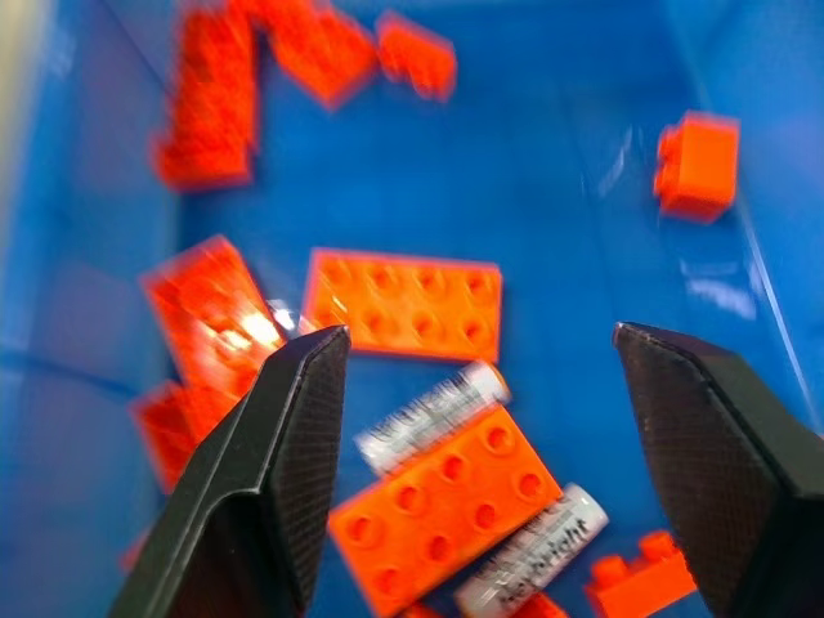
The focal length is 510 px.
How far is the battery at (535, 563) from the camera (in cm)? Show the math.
Physical size ≈ 1.4 cm
Opposite edges: (511, 538), (550, 579)
Size in pixels = √((550 - 511)² + (579 - 538)²) = 57 px
Distance from the camera = focal length × physical size / size in pixels = 510 × 1.4 / 57 = 12.5 cm
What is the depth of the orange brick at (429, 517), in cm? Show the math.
Physical size ≈ 5.7 cm
Opposite edges: (350, 571), (532, 449)
Size in pixels = √((532 - 350)² + (571 - 449)²) = 219 px
Distance from the camera = focal length × physical size / size in pixels = 510 × 5.7 / 219 = 13.3 cm
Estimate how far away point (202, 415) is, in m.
0.146
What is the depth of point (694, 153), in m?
0.166
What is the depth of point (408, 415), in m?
0.149
